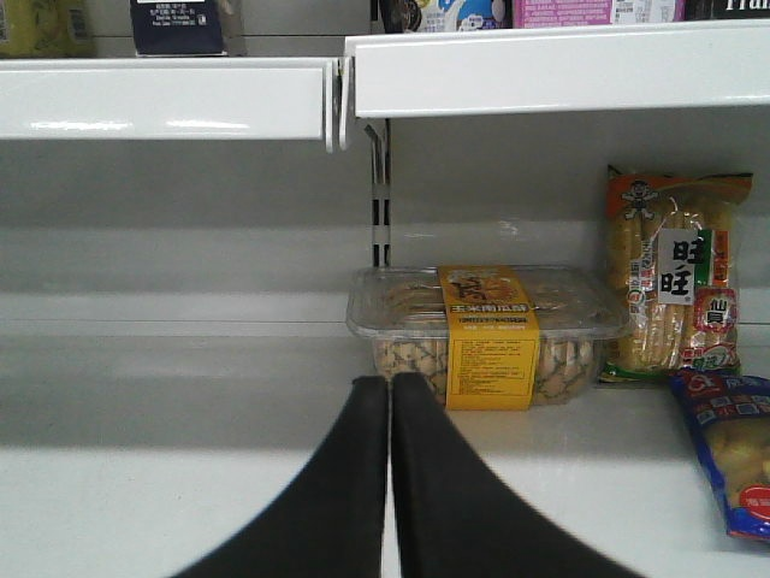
Find the yellow label in the camera frame (x right, y down, z forward) and report its coordinates in inches. -> (3.4, 1.5, 19.5)
